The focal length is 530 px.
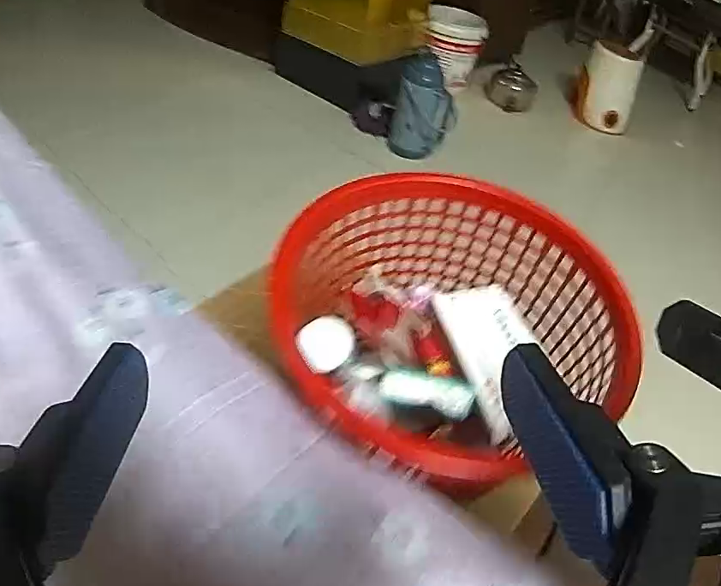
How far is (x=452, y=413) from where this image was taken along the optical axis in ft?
0.925

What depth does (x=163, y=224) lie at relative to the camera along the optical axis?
1383mm

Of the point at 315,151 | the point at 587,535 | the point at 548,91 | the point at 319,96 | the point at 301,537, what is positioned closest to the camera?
the point at 587,535

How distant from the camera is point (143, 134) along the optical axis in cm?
167.1

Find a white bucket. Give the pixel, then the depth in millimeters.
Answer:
[455, 41], 2015 millimeters

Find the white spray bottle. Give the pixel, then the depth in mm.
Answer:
[325, 344], 283 mm

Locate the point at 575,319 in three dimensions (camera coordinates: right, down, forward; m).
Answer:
(0.134, 0.020, 0.310)

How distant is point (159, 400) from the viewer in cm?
21.8

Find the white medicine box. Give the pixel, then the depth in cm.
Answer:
[480, 331], 32.0 cm

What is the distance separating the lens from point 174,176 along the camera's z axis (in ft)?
5.034

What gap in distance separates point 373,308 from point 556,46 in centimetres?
340.1

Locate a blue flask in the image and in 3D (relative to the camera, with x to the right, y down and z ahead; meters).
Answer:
(419, 110), at (0.196, -0.587, 1.631)

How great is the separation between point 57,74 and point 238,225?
4.405 ft

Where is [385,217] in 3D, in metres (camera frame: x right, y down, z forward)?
(0.016, -0.047, 0.325)

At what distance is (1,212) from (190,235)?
112.1cm

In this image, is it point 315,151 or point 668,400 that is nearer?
point 668,400

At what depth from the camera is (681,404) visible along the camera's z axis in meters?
1.185

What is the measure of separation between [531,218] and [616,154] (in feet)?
6.958

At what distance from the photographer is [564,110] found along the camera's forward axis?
7.624 feet

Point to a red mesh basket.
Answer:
(603, 313)

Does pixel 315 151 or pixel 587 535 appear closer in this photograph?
pixel 587 535

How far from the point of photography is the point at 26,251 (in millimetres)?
257
